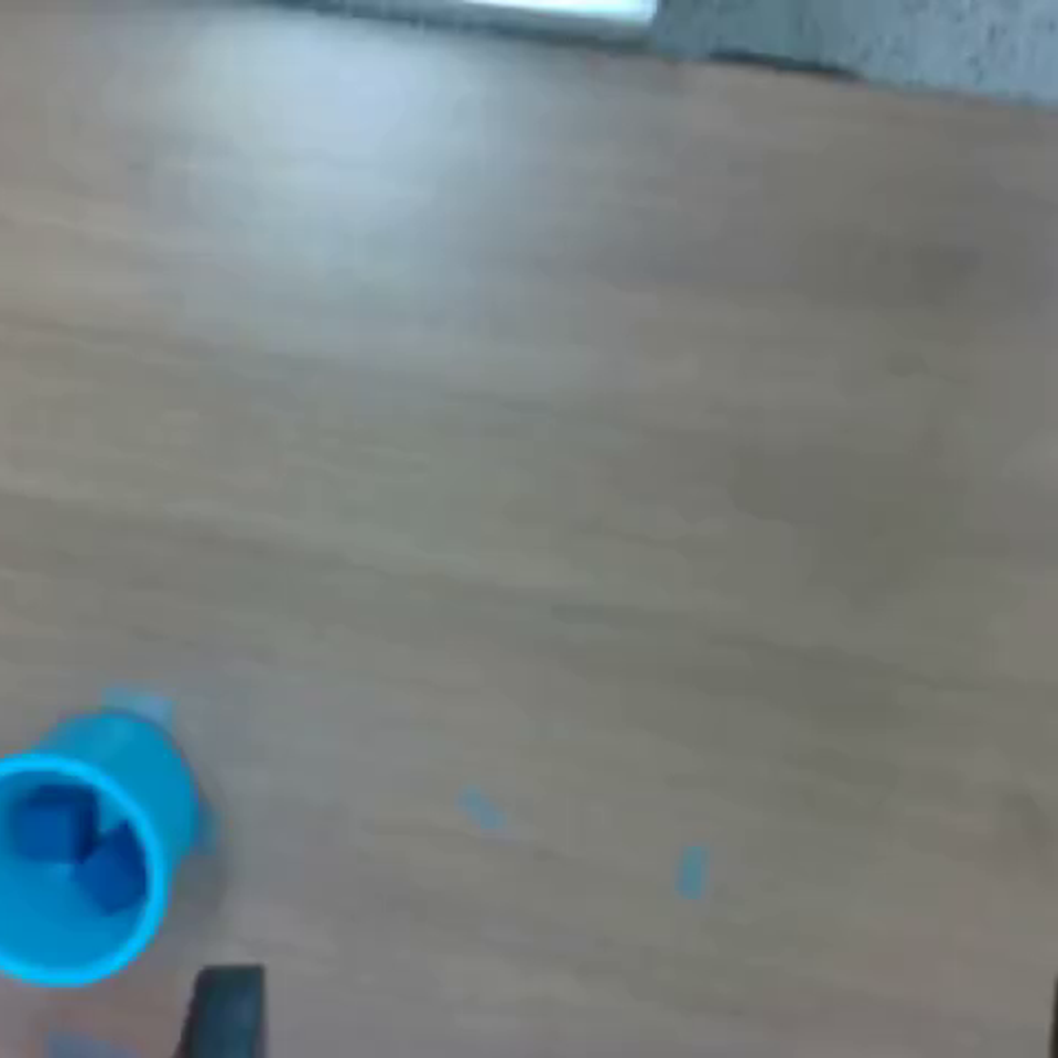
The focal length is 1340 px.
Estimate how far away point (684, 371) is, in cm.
53.5
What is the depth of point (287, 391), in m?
0.56
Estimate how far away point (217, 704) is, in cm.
59.8
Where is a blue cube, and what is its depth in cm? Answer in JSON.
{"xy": [54, 821], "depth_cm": 58.8}
